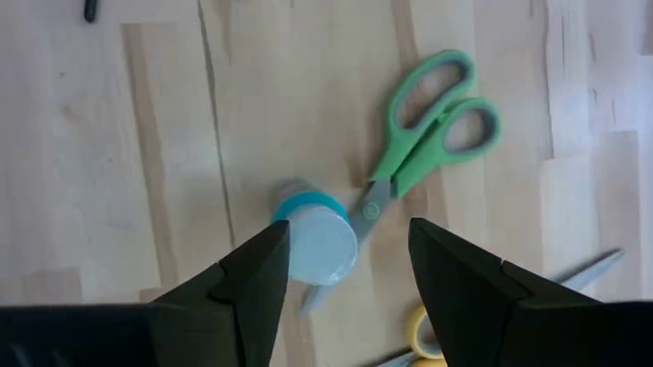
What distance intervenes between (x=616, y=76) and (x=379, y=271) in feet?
0.751

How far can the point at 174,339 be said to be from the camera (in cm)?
4.1

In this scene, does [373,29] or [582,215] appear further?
[582,215]

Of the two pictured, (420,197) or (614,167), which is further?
(614,167)

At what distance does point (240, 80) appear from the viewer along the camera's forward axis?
7.84 inches

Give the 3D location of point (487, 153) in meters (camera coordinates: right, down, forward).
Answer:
(0.114, -0.021, 0.231)

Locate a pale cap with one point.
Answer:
(314, 243)

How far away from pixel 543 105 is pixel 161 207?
26.6cm

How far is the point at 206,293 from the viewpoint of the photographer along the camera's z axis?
6.3 centimetres

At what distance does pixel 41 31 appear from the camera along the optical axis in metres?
0.180

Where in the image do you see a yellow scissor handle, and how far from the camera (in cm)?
[419, 336], 22.1 cm

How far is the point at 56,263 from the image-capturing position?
19.0cm

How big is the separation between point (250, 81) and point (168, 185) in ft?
0.259

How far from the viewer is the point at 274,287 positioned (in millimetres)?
87

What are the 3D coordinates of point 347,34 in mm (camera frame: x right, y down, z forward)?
(15, -94, 208)

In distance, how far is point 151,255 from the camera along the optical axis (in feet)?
0.650

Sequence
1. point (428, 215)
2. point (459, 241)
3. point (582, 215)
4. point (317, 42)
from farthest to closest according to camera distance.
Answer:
point (582, 215) → point (428, 215) → point (317, 42) → point (459, 241)

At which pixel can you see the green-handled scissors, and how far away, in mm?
[423,127], 210 mm

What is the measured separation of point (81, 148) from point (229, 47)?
4.04 inches

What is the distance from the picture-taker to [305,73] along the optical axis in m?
0.206
